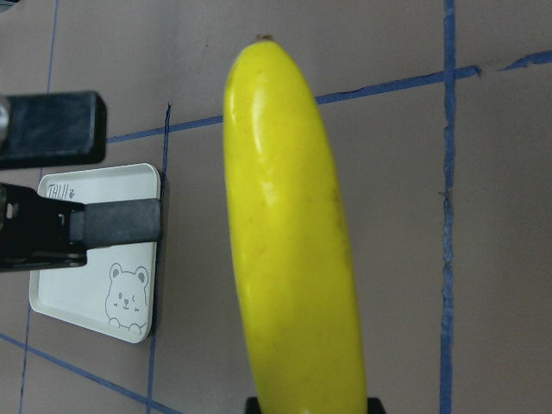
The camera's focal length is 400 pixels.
Q1. Q: distance between the spot at pixel (210, 254) and the spot at pixel (406, 99) (millimeters)?
A1. About 305 millimetres

Q2. Find the distance between the spot at pixel (62, 381) and the spot at pixel (338, 260). (Unit: millimeters)
A2. About 776 millimetres

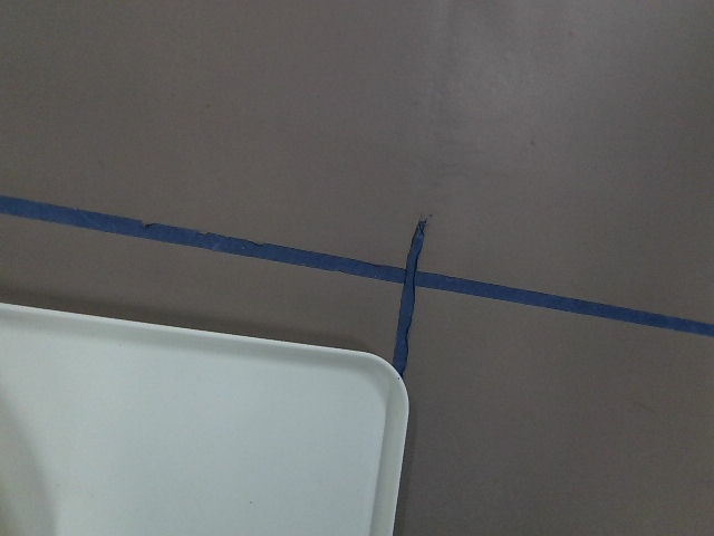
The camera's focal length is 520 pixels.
Q3. Q: distance between the spot at pixel (392, 250) and the spot at pixel (420, 158) (millimeters)?
A3. About 66 millimetres

Q4. Find the distance between the spot at pixel (604, 365) and the spot at pixel (20, 270). (Unit: millimeters)
A4. About 379 millimetres

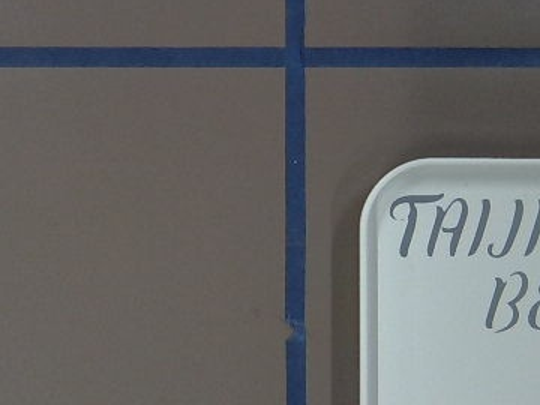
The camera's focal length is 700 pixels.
Q5. Q: distance between the spot at pixel (278, 8) and the spot at pixel (359, 197) (millimeters)?
A5. About 102 millimetres

Q6. Find the distance between the spot at pixel (162, 377) and the spot at pixel (329, 372). (Unit: millimeters)
A6. About 83 millimetres

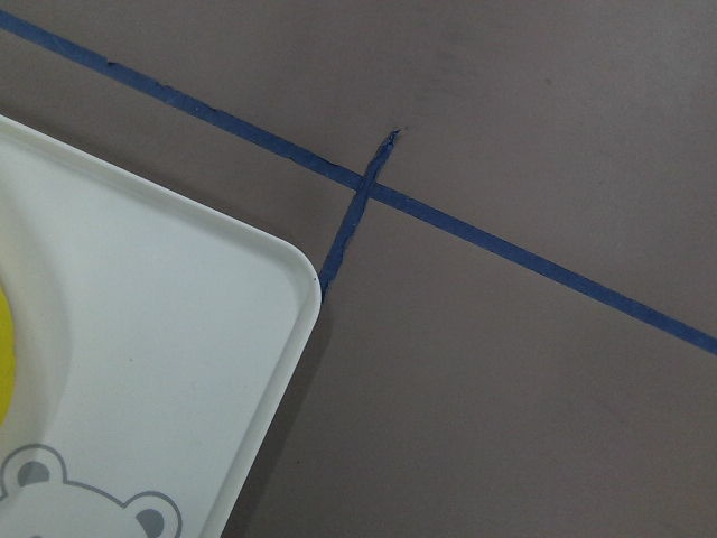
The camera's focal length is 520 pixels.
Q7. Q: distance between the spot at pixel (441, 319) and the spot at pixel (183, 22) (millimeters)?
A7. About 234 millimetres

Q8. Find the distance between the spot at pixel (524, 512) and the spot at pixel (402, 474). (Unit: millimeters)
A8. About 78 millimetres

